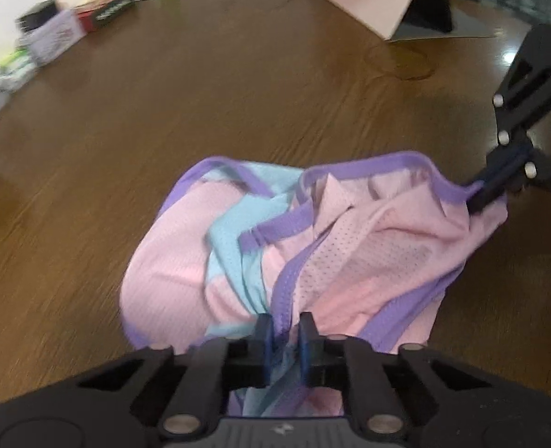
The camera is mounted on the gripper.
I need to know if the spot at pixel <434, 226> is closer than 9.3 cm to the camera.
no

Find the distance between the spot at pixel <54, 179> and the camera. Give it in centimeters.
26.8 cm

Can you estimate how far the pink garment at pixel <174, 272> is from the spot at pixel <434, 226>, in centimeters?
15.3 cm

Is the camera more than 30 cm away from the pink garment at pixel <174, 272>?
no

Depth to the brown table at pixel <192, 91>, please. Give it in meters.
0.311 m

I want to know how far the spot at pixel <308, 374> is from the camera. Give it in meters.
0.102 m

